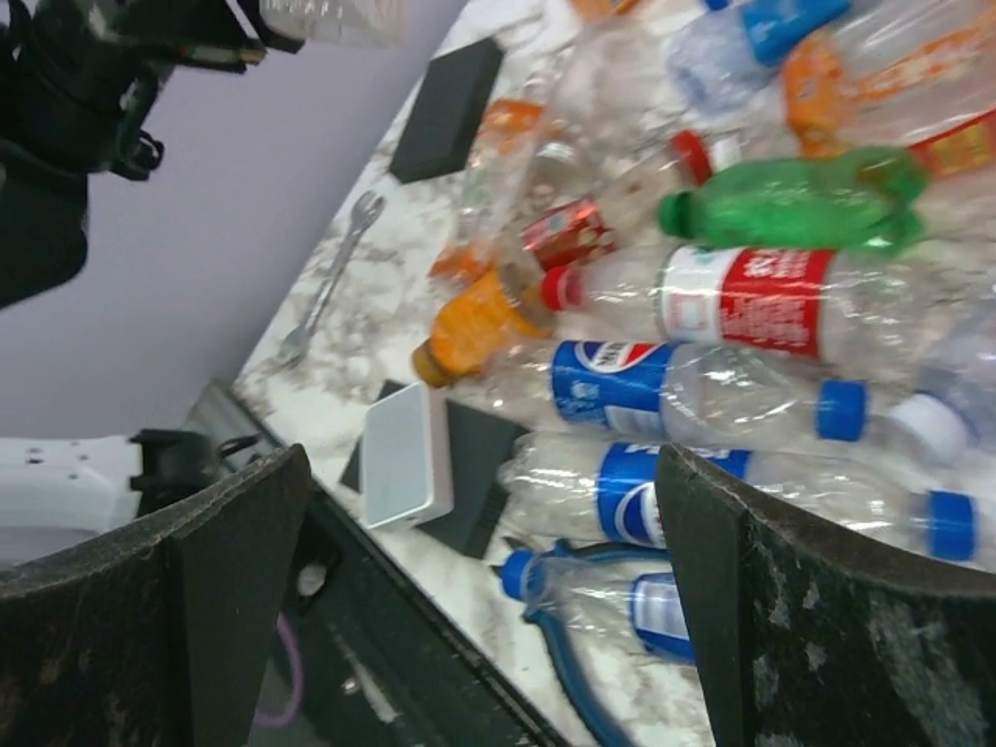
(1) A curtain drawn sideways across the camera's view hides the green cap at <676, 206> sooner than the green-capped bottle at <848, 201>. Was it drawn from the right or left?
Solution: left
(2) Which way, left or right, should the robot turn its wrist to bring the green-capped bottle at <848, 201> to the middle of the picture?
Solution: right
